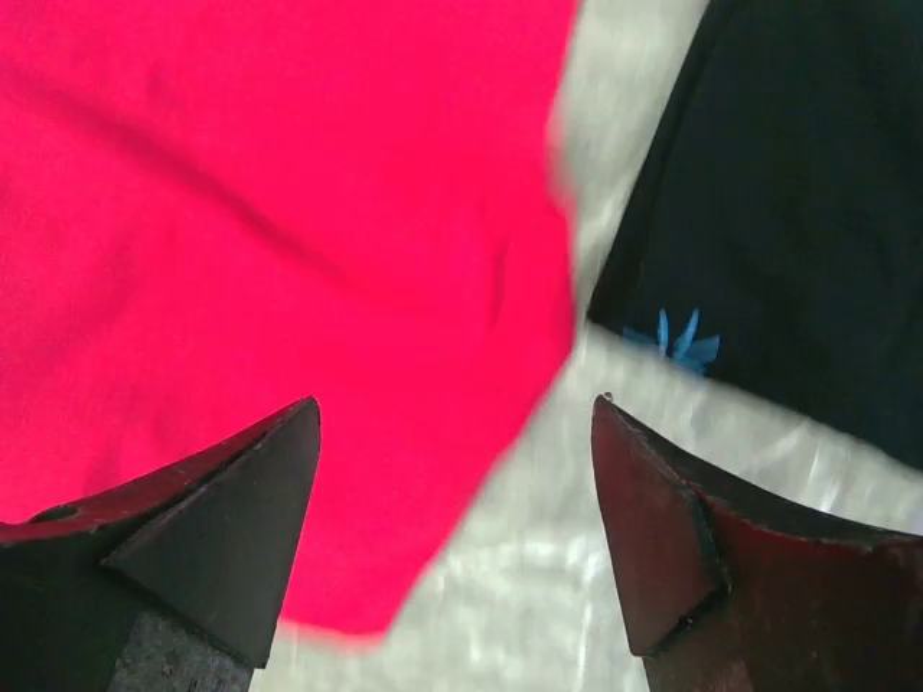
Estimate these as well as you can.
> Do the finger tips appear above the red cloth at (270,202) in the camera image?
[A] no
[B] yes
A
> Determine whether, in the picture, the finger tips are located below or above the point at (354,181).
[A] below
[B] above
A
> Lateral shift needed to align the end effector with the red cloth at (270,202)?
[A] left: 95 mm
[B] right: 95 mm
A
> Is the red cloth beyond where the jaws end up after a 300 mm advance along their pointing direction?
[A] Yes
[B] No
B
